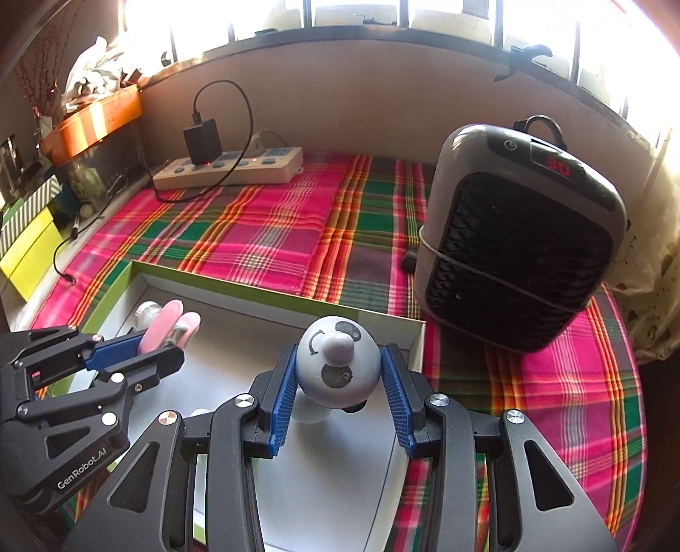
What is the depth value of the spot at [365, 294]? Round it.
around 0.20 m
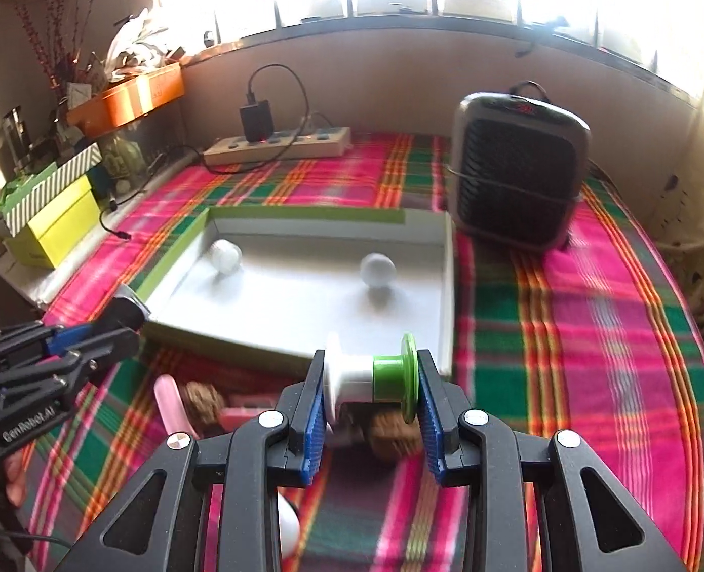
What is the depth value of the spot at [298, 140]? Round it.
around 0.44 m
